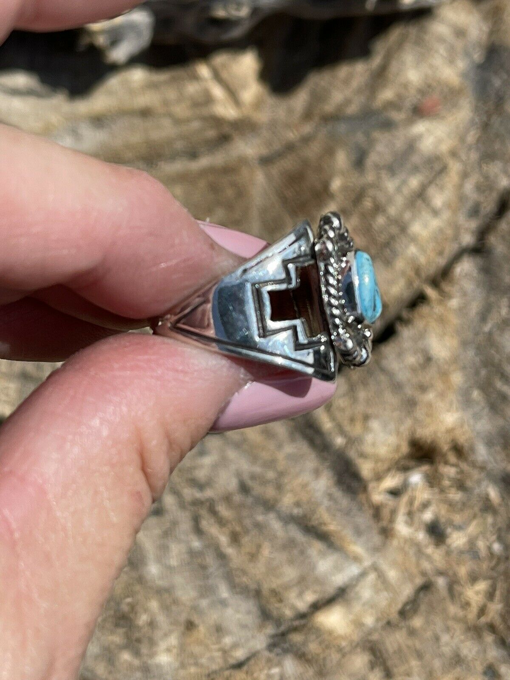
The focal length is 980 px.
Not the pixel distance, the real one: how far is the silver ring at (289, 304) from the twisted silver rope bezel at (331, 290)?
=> 0.8 cm
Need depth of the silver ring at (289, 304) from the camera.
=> 11.4 cm
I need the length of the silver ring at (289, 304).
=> 2.5 cm
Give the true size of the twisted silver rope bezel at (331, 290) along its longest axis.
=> 1.7 cm
